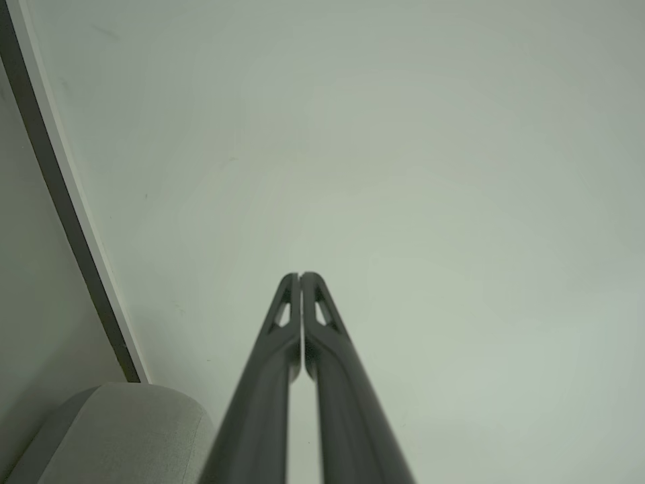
1. Please identify which of point x=429, y=433 and point x=476, y=186 is nearest the camera.
point x=476, y=186
2. Which has the lower depth value, point x=435, y=155 or point x=196, y=314?
point x=435, y=155
3. what is distance of point x=328, y=144 to the camera
Roughly is fine.
roughly 610 millimeters
4. What is the true 3D distance from point x=196, y=314 to point x=476, y=186? Roughly is fine.
roughly 684 millimeters
5. point x=184, y=220 further than 1000 millimeters from cam
Return a boolean.
false
6. Point x=429, y=433 is how far from point x=328, y=144? Roughly is fine.
roughly 975 millimeters
